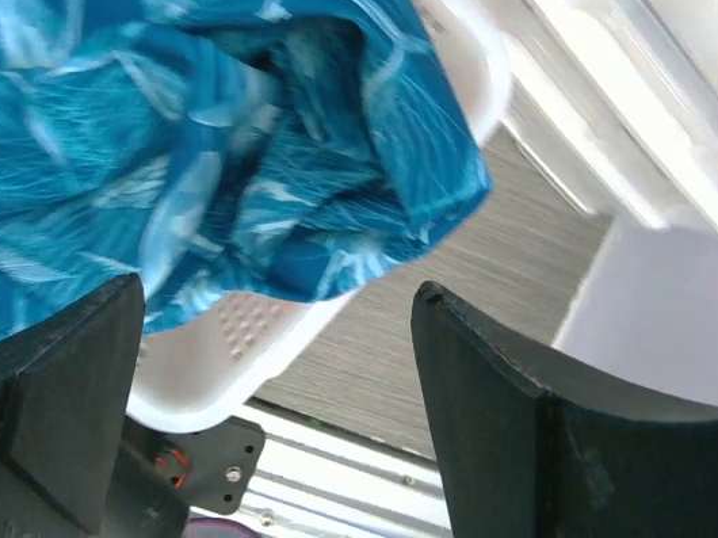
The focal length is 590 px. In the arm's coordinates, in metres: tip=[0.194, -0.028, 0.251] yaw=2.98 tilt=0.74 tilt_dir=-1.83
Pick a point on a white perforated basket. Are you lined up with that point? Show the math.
White perforated basket: at (207, 362)
Spot straight below the gripper: (258, 237)
Error right in the image ≈ -0.024 m
Error up in the image ≈ -0.078 m
Image right, in the arm's axes = (cos(yaw), sin(yaw)) = (cos(2.98), sin(2.98)) = (-0.987, 0.161)
Image up, in the arm's axes = (-sin(yaw), cos(yaw)) = (-0.161, -0.987)
Move = error right · image right + error up · image up = -0.024 · (-0.987, 0.161) + (-0.078) · (-0.161, -0.987) = (0.036, 0.073) m
Target = tip + move = (0.194, -0.028) + (0.036, 0.073) = (0.230, 0.045) m
Distance to move = √(0.036² + 0.073²) = 0.081 m
Lined up (within 0.02 m)? 0.081 ≥ 0.02, so no
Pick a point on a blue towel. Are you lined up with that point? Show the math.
Blue towel: at (72, 87)
Spot straight below the gripper: (258, 237)
Error right in the image ≈ -0.068 m
Error up in the image ≈ 0.057 m
Image right, in the arm's axes = (cos(yaw), sin(yaw)) = (cos(2.98), sin(2.98)) = (-0.987, 0.161)
Image up, in the arm's axes = (-sin(yaw), cos(yaw)) = (-0.161, -0.987)
Move = error right · image right + error up · image up = -0.068 · (-0.987, 0.161) + 0.057 · (-0.161, -0.987) = (0.058, -0.067) m
Target = tip + move = (0.194, -0.028) + (0.058, -0.067) = (0.252, -0.095) m
Distance to move = √(0.058² + (-0.067)²) = 0.089 m
Lined up (within 0.02 m)? 0.089 ≥ 0.02, so no
